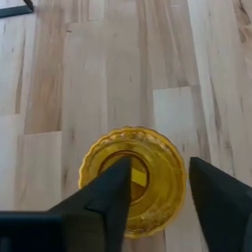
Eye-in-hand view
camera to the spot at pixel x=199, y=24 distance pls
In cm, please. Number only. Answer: 22.1
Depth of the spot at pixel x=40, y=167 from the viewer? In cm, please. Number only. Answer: 21.4
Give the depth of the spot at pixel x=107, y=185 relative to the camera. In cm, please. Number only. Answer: 7.5
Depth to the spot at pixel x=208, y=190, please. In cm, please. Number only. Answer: 8.0
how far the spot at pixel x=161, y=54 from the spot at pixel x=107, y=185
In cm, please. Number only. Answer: 17.6
